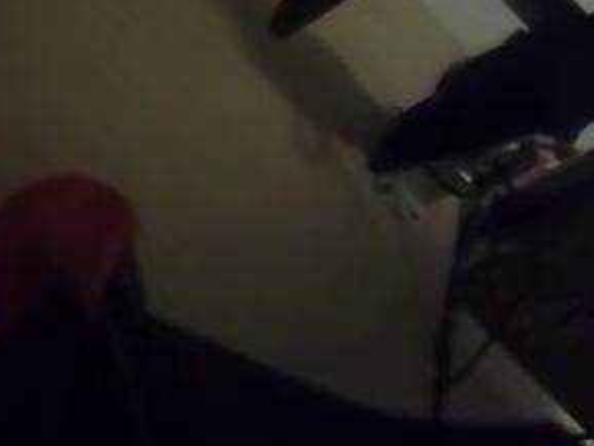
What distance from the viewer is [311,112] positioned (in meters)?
0.571

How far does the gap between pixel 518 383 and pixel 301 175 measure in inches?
12.29

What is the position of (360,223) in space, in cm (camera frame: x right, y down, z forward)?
(5.1, 0.1, 56.3)

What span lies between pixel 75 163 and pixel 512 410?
0.460 meters

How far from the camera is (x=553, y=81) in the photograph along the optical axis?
0.249 m

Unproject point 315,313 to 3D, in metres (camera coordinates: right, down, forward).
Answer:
(0.014, 0.062, 0.494)

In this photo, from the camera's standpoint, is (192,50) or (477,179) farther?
(477,179)

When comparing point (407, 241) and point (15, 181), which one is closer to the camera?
point (15, 181)

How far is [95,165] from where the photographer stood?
408 millimetres

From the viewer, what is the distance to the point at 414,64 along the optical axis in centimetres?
72.8

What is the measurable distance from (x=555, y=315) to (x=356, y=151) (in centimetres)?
58.3

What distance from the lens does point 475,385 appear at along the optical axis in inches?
23.62

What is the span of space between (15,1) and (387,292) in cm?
34.9

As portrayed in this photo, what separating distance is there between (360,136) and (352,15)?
147 millimetres

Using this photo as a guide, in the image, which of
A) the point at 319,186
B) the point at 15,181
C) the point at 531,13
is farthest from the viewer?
the point at 319,186

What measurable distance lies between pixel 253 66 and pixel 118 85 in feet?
0.443

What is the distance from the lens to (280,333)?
464mm

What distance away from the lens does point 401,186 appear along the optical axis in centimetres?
60.6

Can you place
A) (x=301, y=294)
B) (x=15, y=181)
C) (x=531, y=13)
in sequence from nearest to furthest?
1. (x=531, y=13)
2. (x=15, y=181)
3. (x=301, y=294)

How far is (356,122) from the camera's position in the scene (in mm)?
610

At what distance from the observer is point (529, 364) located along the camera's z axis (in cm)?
103.4

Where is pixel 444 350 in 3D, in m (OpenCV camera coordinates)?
(0.127, 0.106, 0.580)
